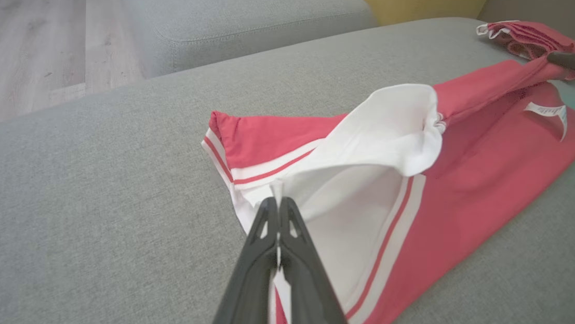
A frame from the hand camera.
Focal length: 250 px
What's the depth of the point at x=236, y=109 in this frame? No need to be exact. 11 inches
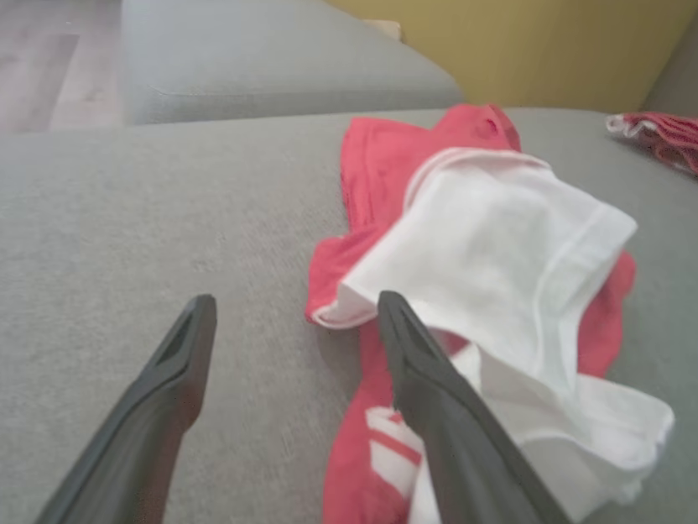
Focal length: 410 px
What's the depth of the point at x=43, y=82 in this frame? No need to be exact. 52 inches
